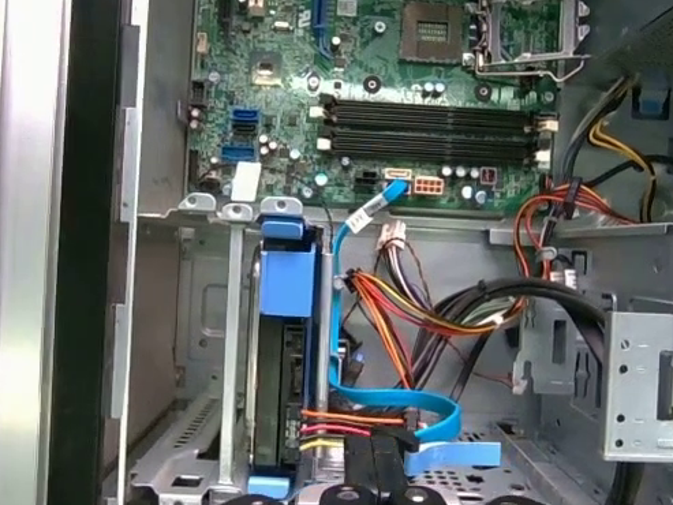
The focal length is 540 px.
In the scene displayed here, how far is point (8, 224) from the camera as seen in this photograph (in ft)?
1.226

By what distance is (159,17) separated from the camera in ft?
0.984

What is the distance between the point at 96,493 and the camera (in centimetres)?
20.4

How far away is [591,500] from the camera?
10.78 inches

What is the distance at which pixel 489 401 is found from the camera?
1.240ft

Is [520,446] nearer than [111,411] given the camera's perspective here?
No

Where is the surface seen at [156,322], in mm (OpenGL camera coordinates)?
(-107, -42, -322)

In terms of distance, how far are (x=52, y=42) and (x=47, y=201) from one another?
0.363 feet

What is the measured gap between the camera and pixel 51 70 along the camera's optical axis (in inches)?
14.67

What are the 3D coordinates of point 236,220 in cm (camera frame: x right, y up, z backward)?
(-4.0, 1.3, -21.8)

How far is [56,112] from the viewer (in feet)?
1.225

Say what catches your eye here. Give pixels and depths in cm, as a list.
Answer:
- metal drive cage [182,452]: 25.9 cm
- disk [281,384]: 22.6 cm

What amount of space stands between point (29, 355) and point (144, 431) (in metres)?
0.143

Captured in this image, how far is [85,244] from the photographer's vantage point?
20.3 centimetres

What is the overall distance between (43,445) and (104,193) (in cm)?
26.5

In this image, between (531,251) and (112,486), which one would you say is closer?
(112,486)

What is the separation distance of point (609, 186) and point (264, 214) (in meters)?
0.269

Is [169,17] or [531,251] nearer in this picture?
[169,17]
